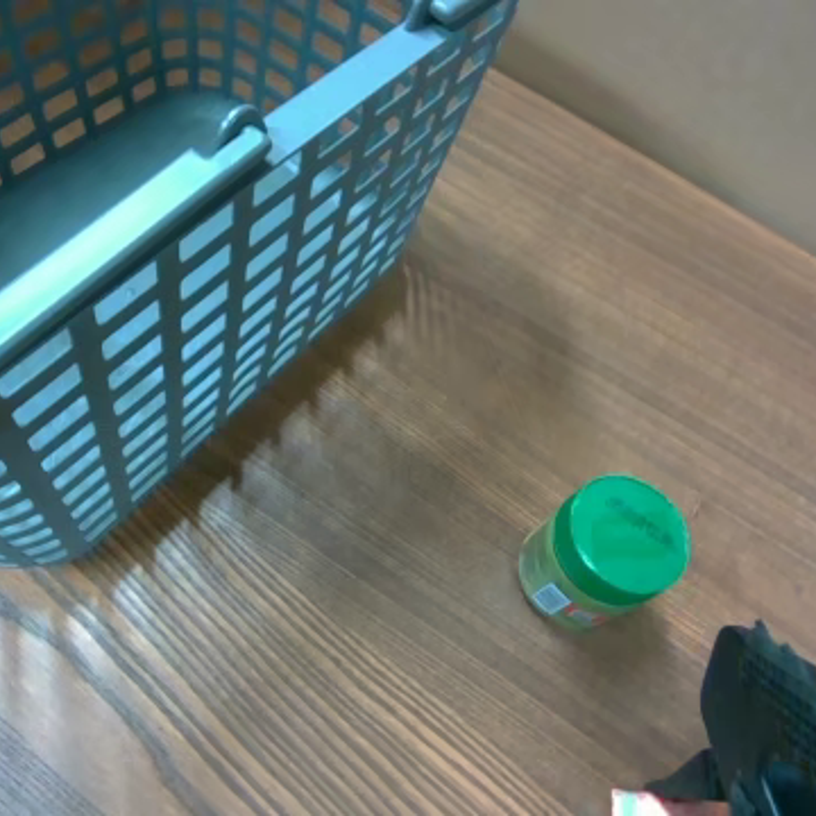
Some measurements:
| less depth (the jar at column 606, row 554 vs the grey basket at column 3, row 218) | jar |
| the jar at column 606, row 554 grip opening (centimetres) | 6.3 |
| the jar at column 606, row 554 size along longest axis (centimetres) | 9.5 |
